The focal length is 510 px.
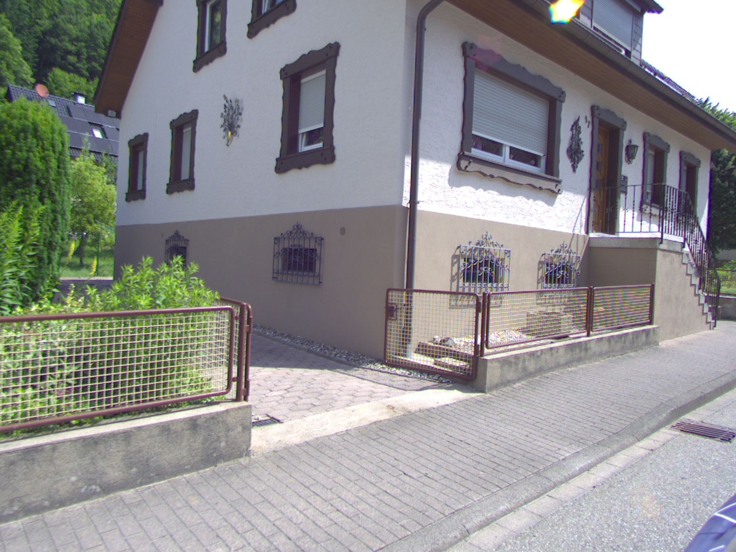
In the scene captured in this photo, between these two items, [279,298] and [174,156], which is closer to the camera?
[279,298]

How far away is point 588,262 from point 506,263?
269 cm

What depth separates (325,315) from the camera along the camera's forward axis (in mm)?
7226

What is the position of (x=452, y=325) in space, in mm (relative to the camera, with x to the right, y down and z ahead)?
(1120, 638, 7040)

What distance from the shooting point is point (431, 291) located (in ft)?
22.1

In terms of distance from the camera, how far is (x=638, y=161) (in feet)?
36.4

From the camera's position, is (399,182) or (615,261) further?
(615,261)

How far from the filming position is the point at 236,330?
7.89 metres

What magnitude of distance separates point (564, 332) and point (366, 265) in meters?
2.62

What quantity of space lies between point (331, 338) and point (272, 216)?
2.36 m

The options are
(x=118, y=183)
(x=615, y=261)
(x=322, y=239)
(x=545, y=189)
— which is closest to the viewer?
(x=322, y=239)

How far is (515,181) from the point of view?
795 centimetres

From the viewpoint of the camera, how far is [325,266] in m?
7.25

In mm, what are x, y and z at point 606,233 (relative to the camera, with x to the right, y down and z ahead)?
(4467, -775, 10102)

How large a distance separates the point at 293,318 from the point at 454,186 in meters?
3.03

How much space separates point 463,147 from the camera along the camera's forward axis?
7.05 metres

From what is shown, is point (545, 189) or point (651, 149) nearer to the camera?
point (545, 189)

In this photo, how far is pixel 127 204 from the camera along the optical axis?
13.7 metres

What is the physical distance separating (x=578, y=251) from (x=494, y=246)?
2538 mm

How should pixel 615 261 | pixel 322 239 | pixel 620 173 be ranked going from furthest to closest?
pixel 620 173
pixel 615 261
pixel 322 239

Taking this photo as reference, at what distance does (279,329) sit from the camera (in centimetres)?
802

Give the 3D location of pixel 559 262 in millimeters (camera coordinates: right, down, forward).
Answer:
(3165, -232, 8848)

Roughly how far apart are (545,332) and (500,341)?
1.83 feet
